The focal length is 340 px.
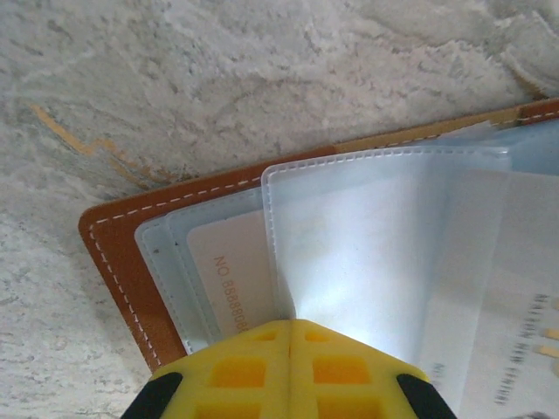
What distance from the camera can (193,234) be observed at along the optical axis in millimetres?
76

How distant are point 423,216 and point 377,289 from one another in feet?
0.07

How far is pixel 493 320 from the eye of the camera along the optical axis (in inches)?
3.31

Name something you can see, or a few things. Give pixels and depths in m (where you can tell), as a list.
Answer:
- cream card (230, 274): 0.082 m
- clear sleeve (376, 253)

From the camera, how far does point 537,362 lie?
84 millimetres

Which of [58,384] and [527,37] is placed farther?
[58,384]

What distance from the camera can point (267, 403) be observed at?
0.05 metres

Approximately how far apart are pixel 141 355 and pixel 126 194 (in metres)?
0.05

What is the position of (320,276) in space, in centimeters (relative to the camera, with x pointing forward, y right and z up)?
(8.6, 0.9, -1.7)

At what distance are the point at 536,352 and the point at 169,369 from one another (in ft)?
0.28

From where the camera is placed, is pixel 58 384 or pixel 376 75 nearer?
pixel 376 75

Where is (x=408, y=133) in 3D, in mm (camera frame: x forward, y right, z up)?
(79, 29, 18)

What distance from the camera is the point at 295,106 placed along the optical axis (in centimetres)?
7.4

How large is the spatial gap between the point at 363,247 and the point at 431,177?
2.3 centimetres

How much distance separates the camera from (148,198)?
0.07 m

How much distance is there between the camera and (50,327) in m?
0.09

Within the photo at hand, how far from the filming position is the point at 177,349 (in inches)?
3.59
